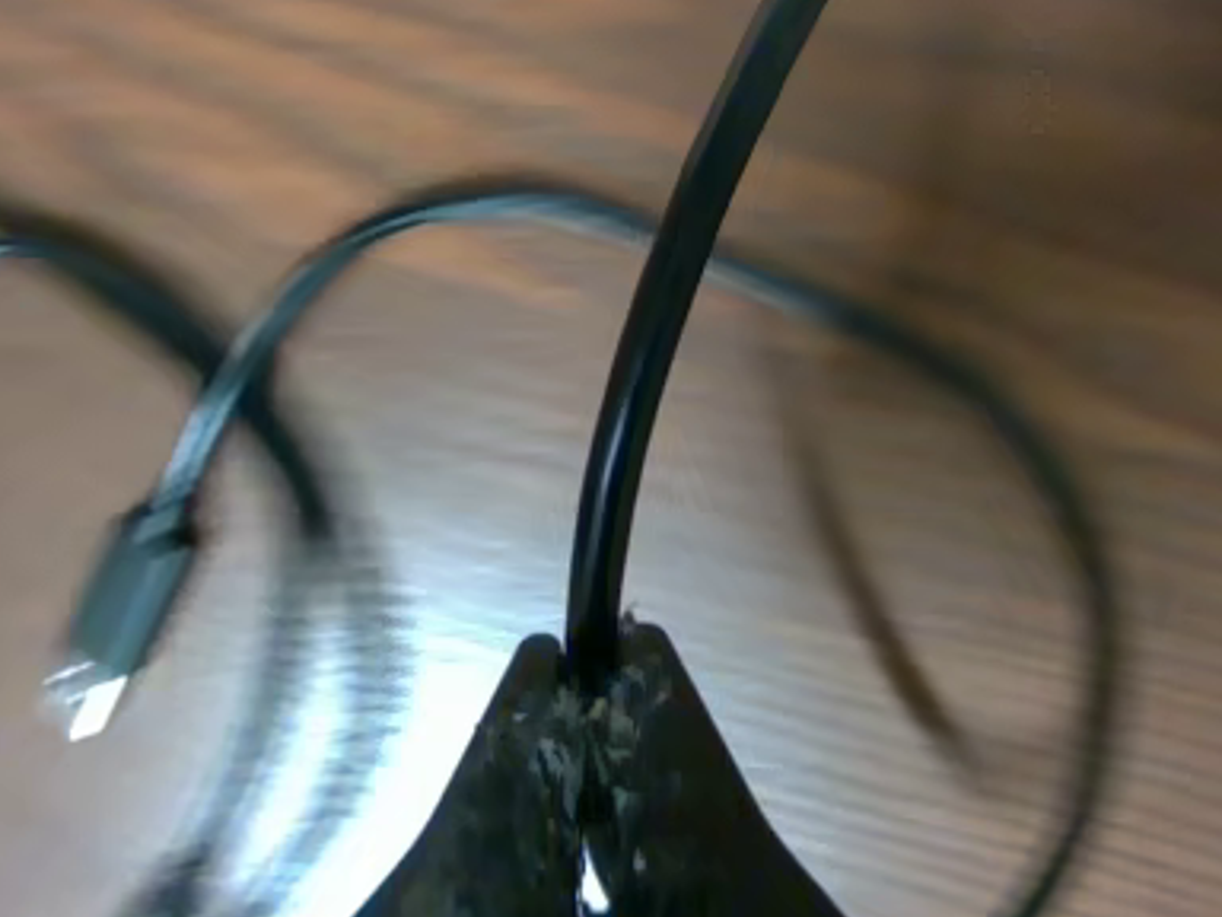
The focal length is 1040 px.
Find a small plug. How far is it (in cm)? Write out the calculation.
Location: (151, 552)
Edge pixels: (64, 733), (174, 503)
Apparent size = √((174 - 64)² + (733 - 503)²) = 255 px
Actual size ≈ 4.8 cm
Depth = focal length × actual size / apparent size = 1040 × 4.8 / 255 = 19.6 cm
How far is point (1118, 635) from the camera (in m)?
0.16
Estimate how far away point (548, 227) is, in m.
0.17
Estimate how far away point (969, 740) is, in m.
0.16
